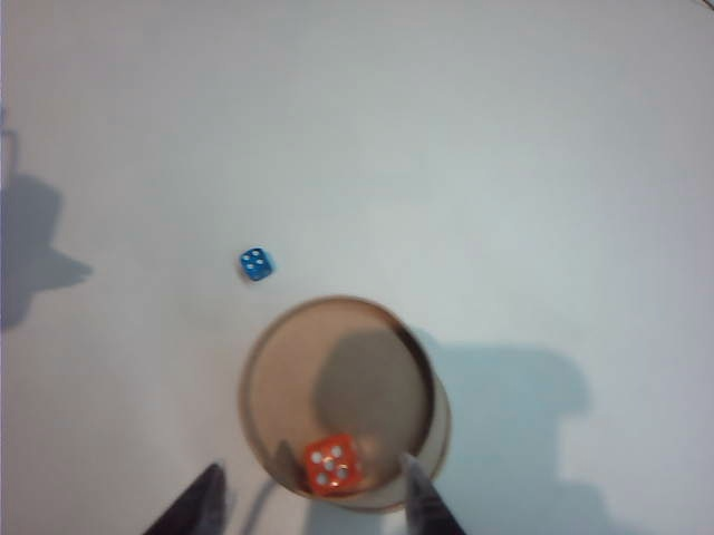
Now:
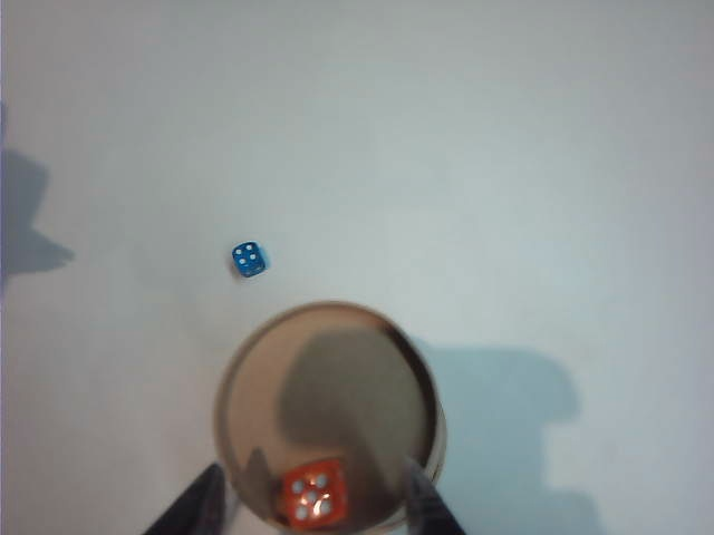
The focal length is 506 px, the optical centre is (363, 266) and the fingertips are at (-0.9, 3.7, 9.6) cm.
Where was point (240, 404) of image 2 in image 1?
[260, 388]
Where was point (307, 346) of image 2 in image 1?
[316, 335]
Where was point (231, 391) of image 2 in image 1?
[252, 380]
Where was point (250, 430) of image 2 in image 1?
[271, 412]
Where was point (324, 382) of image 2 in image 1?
[332, 367]
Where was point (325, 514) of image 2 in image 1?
[342, 480]
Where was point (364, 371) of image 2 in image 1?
[367, 355]
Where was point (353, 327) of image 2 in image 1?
[356, 318]
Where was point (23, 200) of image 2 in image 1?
[41, 221]
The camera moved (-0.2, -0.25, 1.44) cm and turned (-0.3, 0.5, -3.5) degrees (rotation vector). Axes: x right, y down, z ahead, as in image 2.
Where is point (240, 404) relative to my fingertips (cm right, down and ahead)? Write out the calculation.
In image 1: (260, 388)
Lens distortion: small
Without the rotation = (260, 388) rotated by (0.3, -0.5, 3.5) degrees = (248, 379)
Disparity in y = 379 - 404 = -25 px
Pixels from centre = 379 - 266 = 113 px
Depth = (focal length × move down - pixels from centre × move ahead) / disparity = (506 × (-0.25) - 113 × 1.44) / (-25) = (-126.5 - 162.72) / (-25) = -289.22 / (-25) = 11.6 cm
Right of the camera = (x - centre x) × depth / focal length = (240 - 363) × 11.6 / 506 = -2.8 cm
Down from the camera = (y - centre y) × depth / focal length = (404 - 266) × 11.6 / 506 = 3.2 cm
Offset = (right, down, depth) - fingertips = (-2.8, 3.2, 11.6) - (-0.9, 3.7, 9.6) = (-1.9, -0.5, 2.0) cm
Would the fingertips close on that exact spot? no
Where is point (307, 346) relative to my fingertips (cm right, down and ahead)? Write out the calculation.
In image 1: (316, 335)
Lens distortion: small
Without the rotation = (316, 335) rotated by (0.3, -0.5, 3.5) degrees = (308, 329)
Disparity in y = 329 - 346 = -17 px
Pixels from centre = 329 - 266 = 63 px
Depth = (focal length × move down - pixels from centre × move ahead) / disparity = (506 × (-0.25) - 63 × 1.44) / (-17) = (-126.5 - 90.72) / (-17) = -217.22 / (-17) = 12.8 cm
Right of the camera = (x - centre x) × depth / focal length = (307 - 363) × 12.8 / 506 = -1.4 cm
Down from the camera = (y - centre y) × depth / focal length = (346 - 266) × 12.8 / 506 = 2.0 cm
Offset = (right, down, depth) - fingertips = (-1.4, 2.0, 12.8) - (-0.9, 3.7, 9.6) = (-0.5, -1.7, 3.2) cm
Would the fingertips close on that exact spot? no
